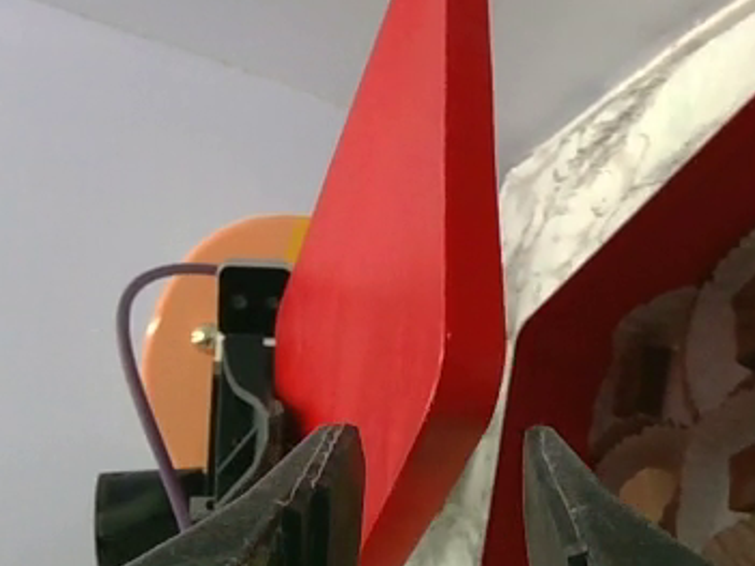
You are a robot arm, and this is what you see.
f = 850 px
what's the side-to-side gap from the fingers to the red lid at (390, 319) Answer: left: 13 millimetres
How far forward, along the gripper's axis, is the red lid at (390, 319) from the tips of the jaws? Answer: 50 millimetres
